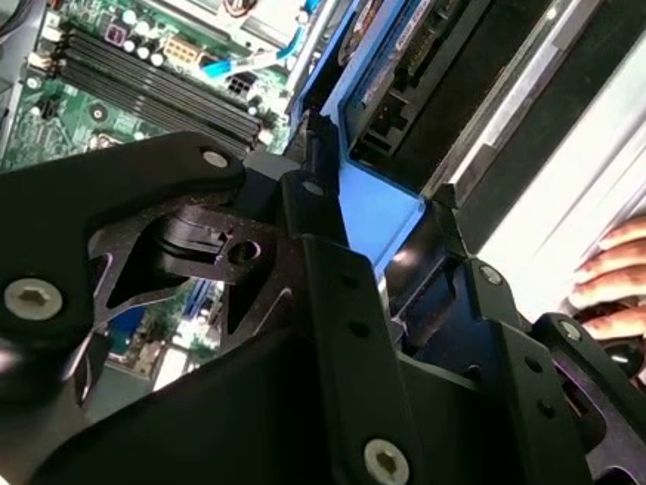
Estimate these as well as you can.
Point (x=269, y=241) from point (x=300, y=169), distance?
[A] 14 mm
[B] 51 mm
[C] 26 mm
Answer:
C
Which of point (x=300, y=169) or point (x=643, y=278) is the shorter distance from the camera?
[A] point (x=643, y=278)
[B] point (x=300, y=169)
Answer:
B
If I'm looking through this camera, how far away is point (x=99, y=83)?
[A] 200 mm
[B] 376 mm
Answer:
B
As seen in the photo, which lies farther from the camera: point (x=634, y=240) or point (x=546, y=442)?
[A] point (x=634, y=240)
[B] point (x=546, y=442)
Answer:
A
I want to know how far point (x=269, y=241) is from the camera.
[A] 110 mm
[B] 172 mm
Answer:
A
So how far is point (x=130, y=178) from point (x=643, y=278)?
[A] 762 mm
[B] 426 mm
[C] 1363 mm
Answer:
B
Please compute the straight-line distance between point (x=99, y=83) and point (x=634, y=240).
[A] 398 mm
[B] 221 mm
Answer:
A
distance camera point (x=130, y=178)
[A] 150 mm
[B] 92 mm
Answer:
B
